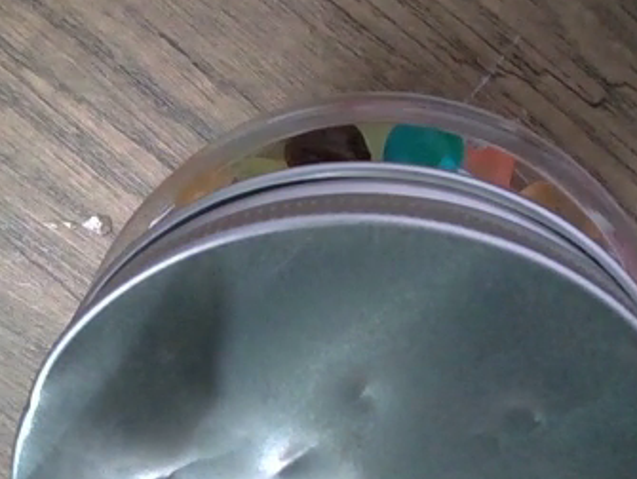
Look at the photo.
Check whether the distance from the camera to the spot at (590,383) is below 0.2 m. Reply YES or NO.
YES

Which of these two is further from the camera: the spot at (343,371), the spot at (198,145)?
It would be the spot at (198,145).

Find the depth of the spot at (299,409). Answer in metres. A rough figure will do.
About 0.08 m from the camera.

Which has the larger distance to the camera, the spot at (31,223) or the spot at (210,371)?
Farther: the spot at (31,223)

